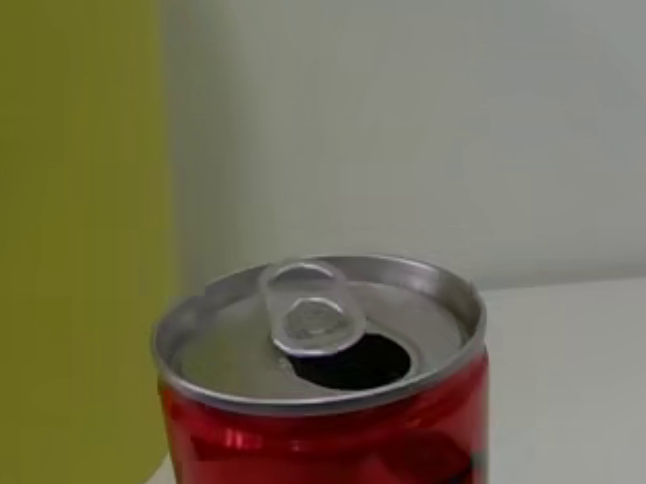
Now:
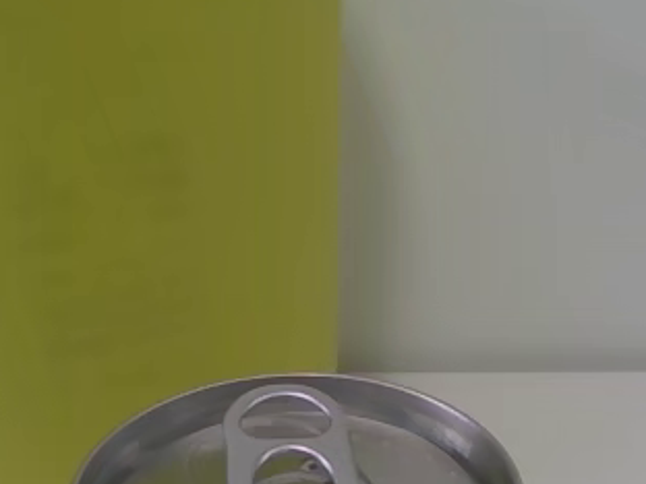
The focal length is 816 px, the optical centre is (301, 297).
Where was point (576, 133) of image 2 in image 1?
[411, 30]
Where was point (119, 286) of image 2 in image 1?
out of view
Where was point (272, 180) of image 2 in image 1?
[48, 25]
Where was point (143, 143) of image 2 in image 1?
out of view
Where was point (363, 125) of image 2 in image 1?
[189, 31]
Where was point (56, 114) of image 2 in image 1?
out of view
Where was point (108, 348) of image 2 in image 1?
out of view
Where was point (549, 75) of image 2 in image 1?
out of view
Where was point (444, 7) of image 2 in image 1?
out of view
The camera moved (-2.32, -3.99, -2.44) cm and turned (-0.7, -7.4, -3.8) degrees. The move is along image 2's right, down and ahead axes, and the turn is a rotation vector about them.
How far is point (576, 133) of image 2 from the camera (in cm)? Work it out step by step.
Same point in image 1: (411, 30)
Lens distortion: small
Corrected for the turn = (411, 30) rotated by (0.7, 7.4, 3.8) degrees = (540, 23)
Parallax in y = 23 - 133 = -110 px
Pixels from centre = 23 - 297 = -274 px
Depth = (focal length × move down - pixels from centre × move ahead) / parallax = (816 × (-3.99) - (-274) × (-2.44)) / (-110) = (-3255.84 - 668.56) / (-110) = -3924.4 / (-110) = 35.7 cm
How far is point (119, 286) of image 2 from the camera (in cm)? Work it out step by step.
Same point in image 1: out of view, so can't triangulate
Depth ≈ 21.8 cm
